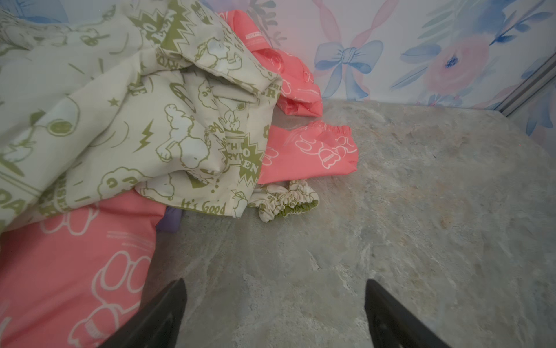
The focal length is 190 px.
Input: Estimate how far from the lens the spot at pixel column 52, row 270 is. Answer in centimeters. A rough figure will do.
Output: The camera is 13 centimeters from the spot at pixel column 52, row 270.
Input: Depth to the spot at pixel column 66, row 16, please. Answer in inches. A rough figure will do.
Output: Roughly 12 inches from the viewpoint.
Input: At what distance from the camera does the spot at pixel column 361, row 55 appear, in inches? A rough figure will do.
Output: I'd estimate 16 inches.
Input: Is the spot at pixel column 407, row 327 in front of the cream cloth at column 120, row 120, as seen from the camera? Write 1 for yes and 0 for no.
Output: 1
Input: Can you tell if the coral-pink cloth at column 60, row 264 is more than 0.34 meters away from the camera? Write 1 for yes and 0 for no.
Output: 0
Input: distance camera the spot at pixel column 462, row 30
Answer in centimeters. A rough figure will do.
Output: The camera is 39 centimeters from the spot at pixel column 462, row 30.
